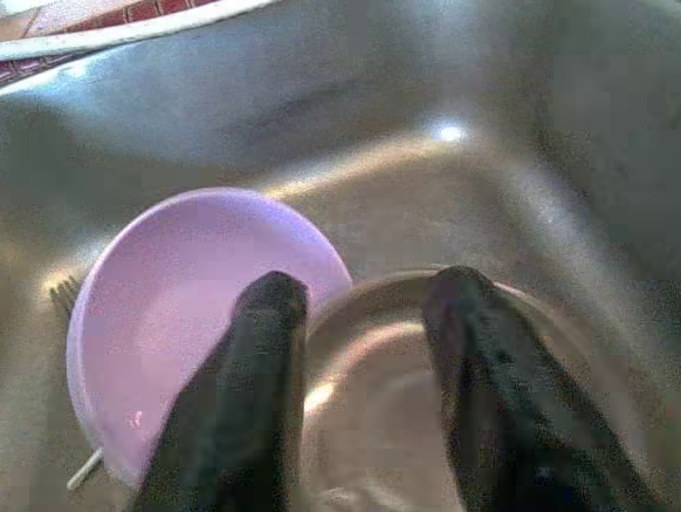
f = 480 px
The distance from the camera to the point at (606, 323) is 24 cm.
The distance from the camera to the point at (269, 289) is 8 cm.
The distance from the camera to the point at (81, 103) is 28 cm.
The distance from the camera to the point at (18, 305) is 33 cm.
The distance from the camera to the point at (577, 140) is 25 cm.
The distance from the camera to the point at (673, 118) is 18 cm.
